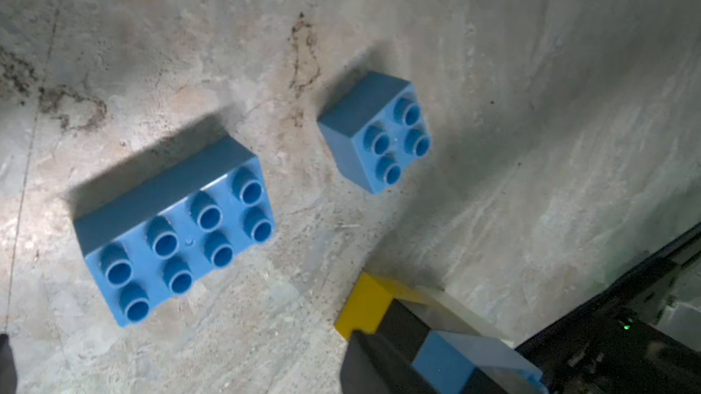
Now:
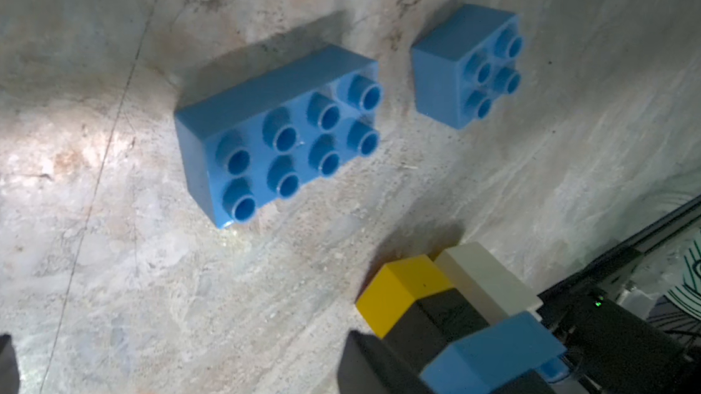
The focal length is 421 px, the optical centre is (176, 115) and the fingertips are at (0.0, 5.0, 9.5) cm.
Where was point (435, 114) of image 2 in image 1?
[354, 179]
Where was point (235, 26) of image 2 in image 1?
[119, 140]
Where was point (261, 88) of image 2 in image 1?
[151, 193]
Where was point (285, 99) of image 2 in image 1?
[166, 205]
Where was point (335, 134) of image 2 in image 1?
[226, 227]
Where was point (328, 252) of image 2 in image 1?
[275, 318]
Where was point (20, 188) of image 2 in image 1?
out of view
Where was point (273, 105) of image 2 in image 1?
[153, 213]
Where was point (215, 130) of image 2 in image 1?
[97, 246]
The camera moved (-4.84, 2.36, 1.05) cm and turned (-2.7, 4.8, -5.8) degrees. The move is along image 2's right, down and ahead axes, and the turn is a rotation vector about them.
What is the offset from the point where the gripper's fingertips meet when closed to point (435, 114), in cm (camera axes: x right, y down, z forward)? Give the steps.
Match in image 1: (354, 179)
Lens distortion: small
Without the rotation = (354, 179) rotated by (2.7, -4.8, 5.8) degrees = (307, 172)
Disparity in x = 307 - 435 = -128 px
Pixels from centre = 307 - 176 = 131 px
Depth = (focal length · move right - pixels from centre · move ahead) / disparity = (421 · (-4.84) - 131 · 1.05) / (-128) = (-2037.64 - 137.55) / (-128) = -2175.19 / (-128) = 17.0 cm
Right of the camera = (x - centre x) · depth / focal length = (435 - 176) · 17.0 / 421 = 10.5 cm
Down from the camera = (y - centre y) · depth / focal length = (114 - 115) · 17.0 / 421 = 0.0 cm
From the fingertips = (right, down, depth) - fingertips = (10.5, 0.0, 17.0) - (0.0, 5.0, 9.5) = (10.5, -5.0, 7.5) cm
Would closing now pinch that exact spot? no
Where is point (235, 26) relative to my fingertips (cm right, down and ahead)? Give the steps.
Match in image 1: (119, 140)
Lens distortion: small
Without the rotation = (119, 140) rotated by (2.7, -4.8, 5.8) degrees = (81, 113)
Disparity in x = 81 - 235 = -154 px
Pixels from centre = 81 - 176 = -95 px
Depth = (focal length · move right - pixels from centre · move ahead) / disparity = (421 · (-4.84) - (-95) · 1.05) / (-154) = (-2037.64 - (-99.75)) / (-154) = -1937.89 / (-154) = 12.6 cm
Right of the camera ≈ 1.8 cm
Down from the camera ≈ -2.5 cm
From the fingertips = (right, down, depth) - fingertips = (1.8, -2.5, 12.6) - (0.0, 5.0, 9.5) = (1.8, -7.5, 3.1) cm
Would closing now pinch that exact spot? no
